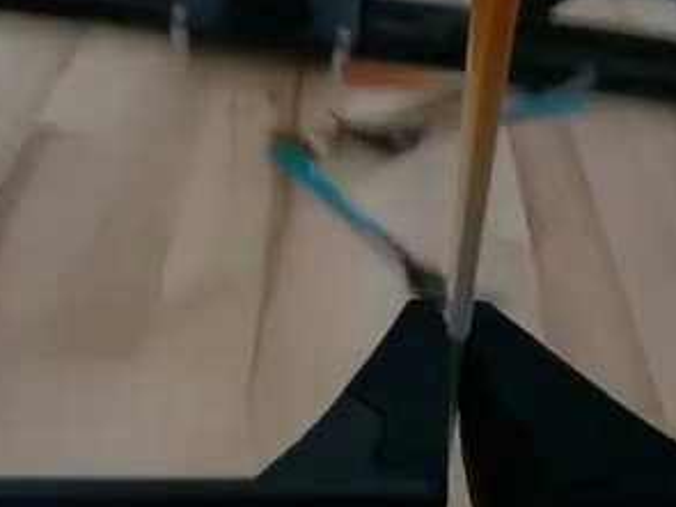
Could you estimate how far pixel (670, 180) is from the camera?
A. 11.8 inches B. 7.7 inches C. 18.1 inches

C.

what is distance of pixel (234, 326) to the camera
A. 24.8 inches B. 7.1 inches C. 13.2 inches

C.

Order pixel (207, 425) and pixel (207, 253) by distance to the camera: which is closest?
A. pixel (207, 425) B. pixel (207, 253)

A.

Along the viewing direction, how far away is pixel (292, 154)?
A. 16.9 inches B. 9.4 inches

A.

Pixel (280, 253) and pixel (207, 425): distance?
A. 4.0 inches B. 6.6 inches

A.

I need the actual distance from pixel (354, 352) to pixel (207, 253), not the on-screen one.
A. 3.5 inches B. 7.2 inches C. 5.0 inches D. 10.3 inches

A.

How far apart are pixel (234, 326) and pixel (670, 180) in real space, point to point?
A. 11.7 inches B. 18.5 inches

A.

